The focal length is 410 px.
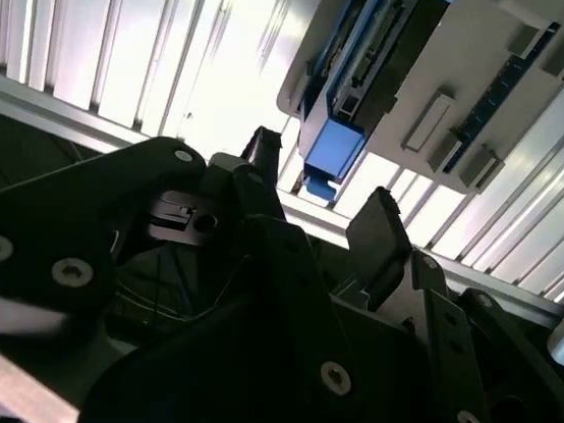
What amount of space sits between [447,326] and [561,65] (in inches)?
11.94

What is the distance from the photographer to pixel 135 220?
101mm

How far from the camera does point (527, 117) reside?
1.116 ft

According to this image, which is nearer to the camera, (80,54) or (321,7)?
(321,7)

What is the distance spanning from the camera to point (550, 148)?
36.1 cm

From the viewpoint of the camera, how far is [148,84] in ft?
1.15

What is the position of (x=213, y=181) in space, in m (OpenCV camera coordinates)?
(-0.019, -0.008, 0.113)

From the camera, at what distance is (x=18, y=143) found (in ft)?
4.28

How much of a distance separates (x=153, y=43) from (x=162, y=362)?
322mm

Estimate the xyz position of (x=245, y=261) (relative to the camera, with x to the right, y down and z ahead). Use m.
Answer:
(-0.008, 0.011, 0.094)

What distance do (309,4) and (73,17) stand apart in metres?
0.19

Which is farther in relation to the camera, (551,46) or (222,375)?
(551,46)

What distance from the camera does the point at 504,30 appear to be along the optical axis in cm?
30.1

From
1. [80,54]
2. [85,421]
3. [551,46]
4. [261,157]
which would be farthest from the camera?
[80,54]

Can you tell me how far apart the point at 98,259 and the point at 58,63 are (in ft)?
1.12

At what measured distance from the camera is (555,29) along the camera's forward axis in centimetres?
27.6

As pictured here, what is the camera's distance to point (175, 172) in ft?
0.33

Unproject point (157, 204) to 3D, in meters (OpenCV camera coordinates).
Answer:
(-0.031, -0.002, 0.101)

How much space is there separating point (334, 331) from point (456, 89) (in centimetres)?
31.3

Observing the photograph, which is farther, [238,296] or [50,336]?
[238,296]

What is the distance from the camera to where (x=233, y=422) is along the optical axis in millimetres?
63

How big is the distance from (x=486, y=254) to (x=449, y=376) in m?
0.40

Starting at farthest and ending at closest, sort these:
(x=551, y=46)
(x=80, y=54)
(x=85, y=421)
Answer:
(x=80, y=54) → (x=551, y=46) → (x=85, y=421)
